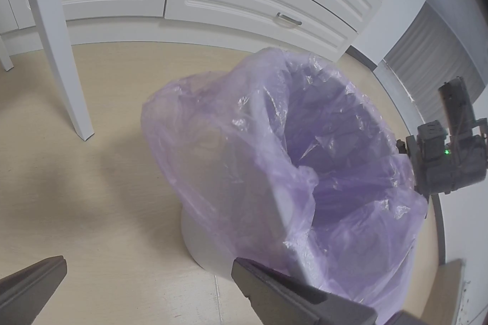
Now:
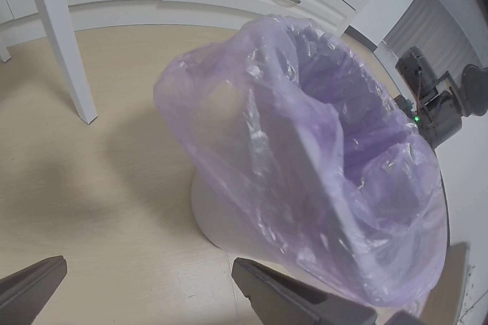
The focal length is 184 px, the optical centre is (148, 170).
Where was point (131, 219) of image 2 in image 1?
[121, 238]
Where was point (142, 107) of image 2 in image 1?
[138, 126]
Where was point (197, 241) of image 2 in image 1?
[185, 262]
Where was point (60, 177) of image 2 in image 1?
[54, 192]
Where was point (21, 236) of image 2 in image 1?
[13, 247]
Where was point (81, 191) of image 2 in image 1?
[74, 207]
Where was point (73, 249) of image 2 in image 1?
hidden
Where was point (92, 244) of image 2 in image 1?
[82, 260]
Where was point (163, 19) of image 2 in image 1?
[164, 37]
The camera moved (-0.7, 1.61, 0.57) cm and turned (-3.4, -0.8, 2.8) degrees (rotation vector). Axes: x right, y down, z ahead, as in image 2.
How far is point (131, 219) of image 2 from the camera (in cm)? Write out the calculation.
Match in image 1: (121, 238)
Lens distortion: small
Corrected for the turn = (121, 238) rotated by (3.4, 0.8, -2.8) degrees = (127, 227)
Disparity in y = 227 − 219 = 8 px, too small to triangulate
Estimated depth ≈ 27.6 cm
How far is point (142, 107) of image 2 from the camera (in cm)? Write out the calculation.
Match in image 1: (138, 126)
Lens distortion: small
Corrected for the turn = (138, 126) rotated by (3.4, 0.8, -2.8) degrees = (138, 115)
Disparity in y = 115 − 107 = 8 px, too small to triangulate
Estimated depth ≈ 35.2 cm
